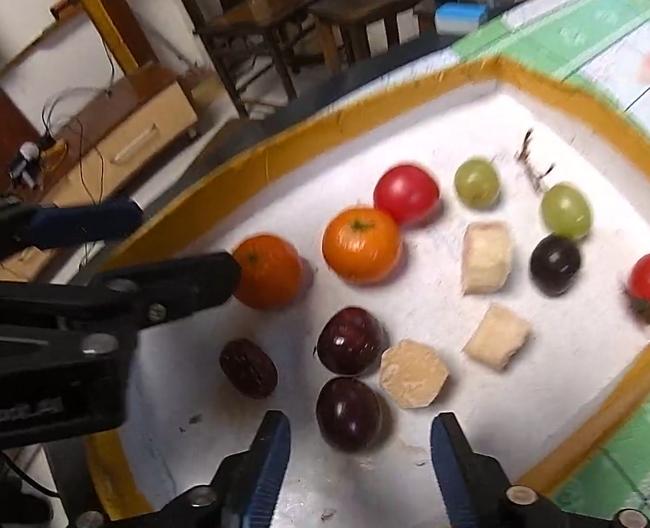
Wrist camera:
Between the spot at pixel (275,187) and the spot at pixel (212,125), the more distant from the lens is the spot at pixel (212,125).
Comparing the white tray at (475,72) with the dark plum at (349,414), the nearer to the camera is the dark plum.
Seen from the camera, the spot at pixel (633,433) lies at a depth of 11.6 centimeters.
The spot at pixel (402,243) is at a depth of 18.7 centimeters.
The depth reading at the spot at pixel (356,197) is 20.7 centimeters.
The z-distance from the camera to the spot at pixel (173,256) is 21.5 centimeters.
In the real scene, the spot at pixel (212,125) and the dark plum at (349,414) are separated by 174.1 centimeters, point to point.
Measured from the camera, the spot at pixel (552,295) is 15.6 centimeters away.
